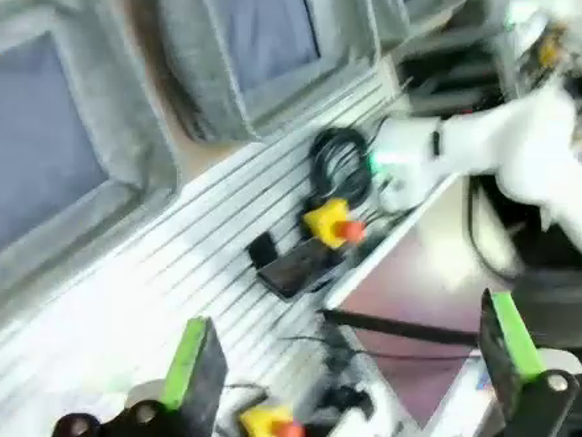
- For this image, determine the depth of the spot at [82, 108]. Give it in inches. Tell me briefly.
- Its depth is about 16.4 inches.
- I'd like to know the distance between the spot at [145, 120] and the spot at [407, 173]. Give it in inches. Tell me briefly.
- That's roughly 25.5 inches.
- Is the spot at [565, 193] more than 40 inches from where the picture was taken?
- nope
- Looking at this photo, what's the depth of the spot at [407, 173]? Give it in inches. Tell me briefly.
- Roughly 37.4 inches from the viewpoint.
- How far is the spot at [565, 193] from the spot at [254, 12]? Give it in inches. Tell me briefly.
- The distance is about 23.1 inches.
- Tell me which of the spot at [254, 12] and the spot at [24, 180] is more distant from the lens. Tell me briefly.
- The spot at [254, 12] sits farther back.
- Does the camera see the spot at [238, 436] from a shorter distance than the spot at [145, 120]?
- nope
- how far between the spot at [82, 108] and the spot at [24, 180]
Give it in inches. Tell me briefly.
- Straight line: 3.4 inches.
